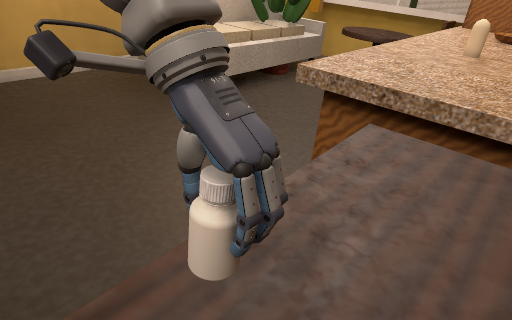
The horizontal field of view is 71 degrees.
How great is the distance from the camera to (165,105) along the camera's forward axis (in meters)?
3.374

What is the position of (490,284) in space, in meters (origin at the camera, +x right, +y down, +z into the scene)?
(0.285, 0.151, 0.436)

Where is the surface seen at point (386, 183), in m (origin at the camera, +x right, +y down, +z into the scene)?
(0.230, 0.041, 0.631)

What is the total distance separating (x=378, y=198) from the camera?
0.584 meters

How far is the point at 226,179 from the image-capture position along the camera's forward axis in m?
0.259

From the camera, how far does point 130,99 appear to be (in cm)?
342.2

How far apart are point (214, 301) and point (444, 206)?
0.414m

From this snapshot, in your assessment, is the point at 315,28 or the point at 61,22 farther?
the point at 315,28

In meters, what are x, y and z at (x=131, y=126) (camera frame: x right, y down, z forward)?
(-1.001, -0.269, 2.884)

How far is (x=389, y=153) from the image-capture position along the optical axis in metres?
0.745

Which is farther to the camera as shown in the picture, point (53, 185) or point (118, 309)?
point (53, 185)

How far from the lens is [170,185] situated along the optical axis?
2.186 metres

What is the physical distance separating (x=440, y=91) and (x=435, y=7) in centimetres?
465.7

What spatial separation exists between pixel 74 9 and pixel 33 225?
2957 mm

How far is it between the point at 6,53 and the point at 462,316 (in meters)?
4.245

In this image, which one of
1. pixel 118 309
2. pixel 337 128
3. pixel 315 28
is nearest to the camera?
pixel 118 309

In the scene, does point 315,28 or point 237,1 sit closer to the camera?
point 237,1

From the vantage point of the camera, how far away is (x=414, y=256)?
0.467m

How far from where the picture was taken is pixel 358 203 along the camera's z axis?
0.565m

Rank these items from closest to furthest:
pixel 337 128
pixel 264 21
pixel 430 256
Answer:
pixel 430 256, pixel 337 128, pixel 264 21

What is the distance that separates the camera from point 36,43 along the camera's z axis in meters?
0.221

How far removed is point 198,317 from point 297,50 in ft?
15.454

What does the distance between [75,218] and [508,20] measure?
3.358 metres
